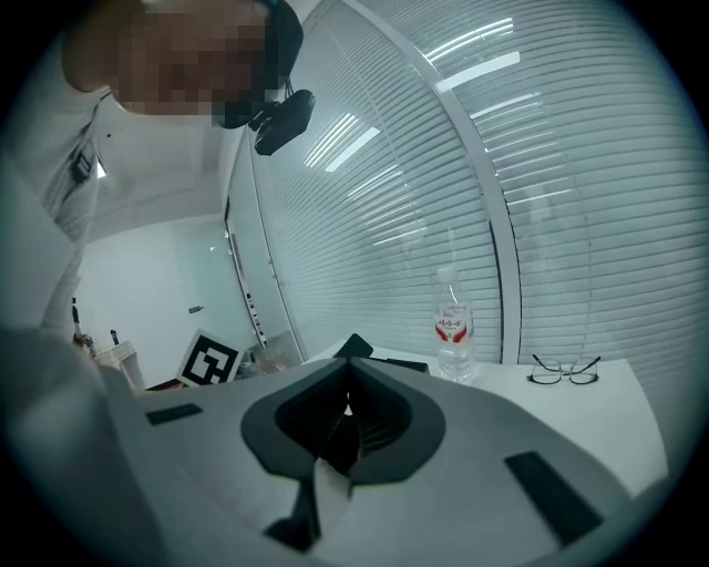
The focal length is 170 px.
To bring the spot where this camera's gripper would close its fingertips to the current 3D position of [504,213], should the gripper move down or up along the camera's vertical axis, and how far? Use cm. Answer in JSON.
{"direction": "up", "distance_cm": 16.9}

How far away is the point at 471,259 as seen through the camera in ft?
1.034

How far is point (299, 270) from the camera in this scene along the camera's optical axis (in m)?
0.813

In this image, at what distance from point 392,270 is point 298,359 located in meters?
1.147

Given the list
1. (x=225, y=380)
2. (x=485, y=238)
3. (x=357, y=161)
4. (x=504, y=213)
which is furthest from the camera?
(x=357, y=161)

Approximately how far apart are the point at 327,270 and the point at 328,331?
310 millimetres

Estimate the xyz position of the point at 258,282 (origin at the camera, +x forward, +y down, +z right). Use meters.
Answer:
(1.414, 0.020, -0.891)

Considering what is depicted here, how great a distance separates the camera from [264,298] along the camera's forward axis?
1396 mm

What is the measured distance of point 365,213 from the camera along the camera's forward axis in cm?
47.0

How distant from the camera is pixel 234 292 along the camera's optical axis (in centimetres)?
244.7

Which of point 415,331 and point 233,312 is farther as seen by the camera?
point 233,312

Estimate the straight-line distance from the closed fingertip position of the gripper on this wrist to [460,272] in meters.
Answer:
0.343

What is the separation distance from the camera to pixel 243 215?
4.371 ft

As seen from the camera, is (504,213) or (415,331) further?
(415,331)

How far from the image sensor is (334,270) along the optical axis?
24.92 inches

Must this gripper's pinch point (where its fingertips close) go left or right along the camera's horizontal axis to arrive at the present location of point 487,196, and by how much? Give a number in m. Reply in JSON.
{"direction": "right", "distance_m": 0.239}

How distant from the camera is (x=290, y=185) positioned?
0.690 meters

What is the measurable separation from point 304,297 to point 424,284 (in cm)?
64.1

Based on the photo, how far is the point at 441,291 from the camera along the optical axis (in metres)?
0.266

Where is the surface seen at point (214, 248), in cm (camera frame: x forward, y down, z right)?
(228.7, -53.8, -236.1)

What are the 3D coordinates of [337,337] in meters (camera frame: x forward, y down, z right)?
(0.745, 0.260, -0.084)

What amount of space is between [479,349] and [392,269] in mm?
307

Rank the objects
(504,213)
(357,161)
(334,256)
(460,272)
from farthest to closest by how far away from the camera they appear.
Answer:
(334,256) > (357,161) > (460,272) > (504,213)

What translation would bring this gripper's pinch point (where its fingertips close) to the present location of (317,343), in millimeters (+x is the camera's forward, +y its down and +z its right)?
(796, 305, -210)

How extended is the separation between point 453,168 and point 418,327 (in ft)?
1.324

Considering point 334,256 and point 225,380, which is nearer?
point 225,380

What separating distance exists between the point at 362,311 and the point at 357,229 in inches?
11.04
